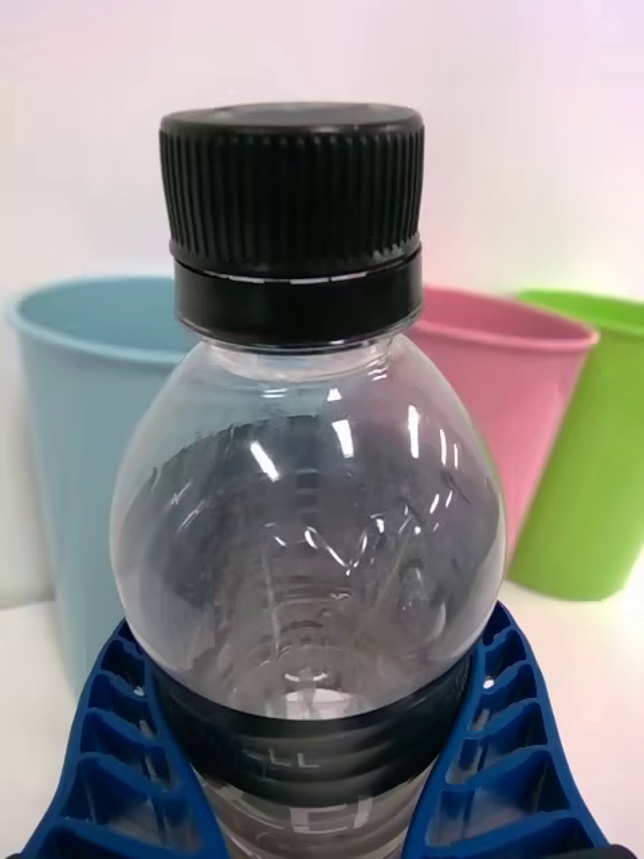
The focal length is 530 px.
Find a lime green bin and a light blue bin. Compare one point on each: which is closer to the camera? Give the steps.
Lime green bin: at (586, 524), depth ≈ 40.4 cm
Light blue bin: at (87, 365), depth ≈ 18.9 cm
Compare the depths: 18.9 < 40.4
Closer to the camera: light blue bin
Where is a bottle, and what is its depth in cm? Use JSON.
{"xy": [309, 556], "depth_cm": 8.4}
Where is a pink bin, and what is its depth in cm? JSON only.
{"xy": [517, 377], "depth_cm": 27.0}
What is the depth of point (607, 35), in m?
0.387
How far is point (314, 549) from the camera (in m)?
0.084
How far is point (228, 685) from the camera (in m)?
0.088
